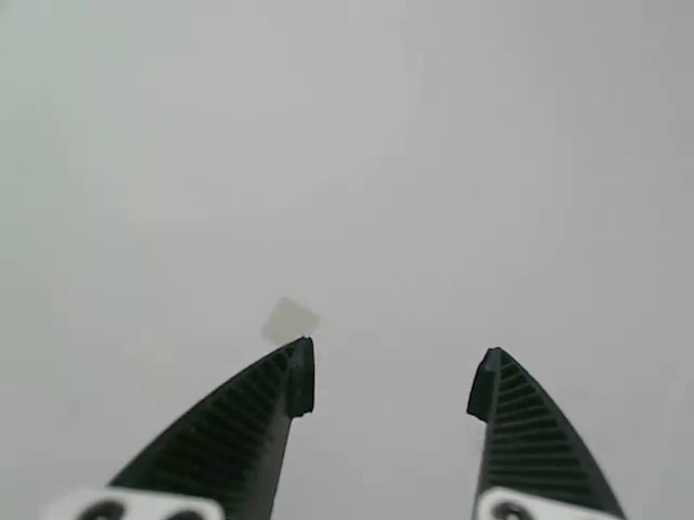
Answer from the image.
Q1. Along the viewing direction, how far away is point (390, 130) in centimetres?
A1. 56.0 centimetres.

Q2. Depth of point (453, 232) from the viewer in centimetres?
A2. 56.8 centimetres.

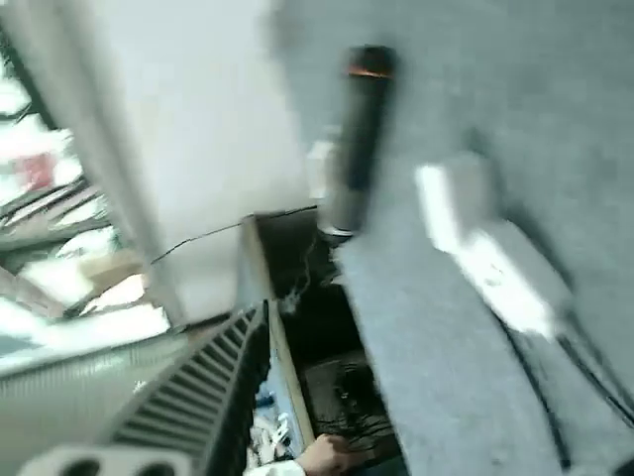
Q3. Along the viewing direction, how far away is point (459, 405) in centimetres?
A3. 31.9 centimetres.

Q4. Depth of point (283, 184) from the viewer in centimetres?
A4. 94.2 centimetres.

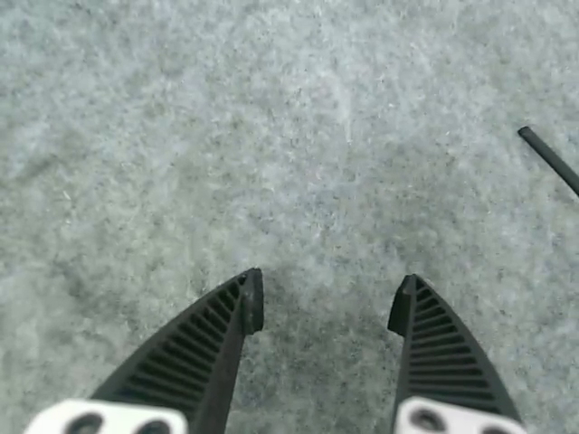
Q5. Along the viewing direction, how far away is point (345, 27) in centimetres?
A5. 16.8 centimetres.

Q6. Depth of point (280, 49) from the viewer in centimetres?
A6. 15.8 centimetres.

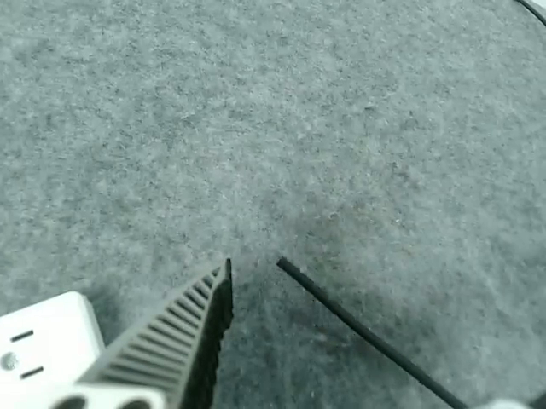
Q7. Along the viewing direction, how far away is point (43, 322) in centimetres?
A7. 12.7 centimetres.

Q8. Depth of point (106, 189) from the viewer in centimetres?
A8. 17.2 centimetres.

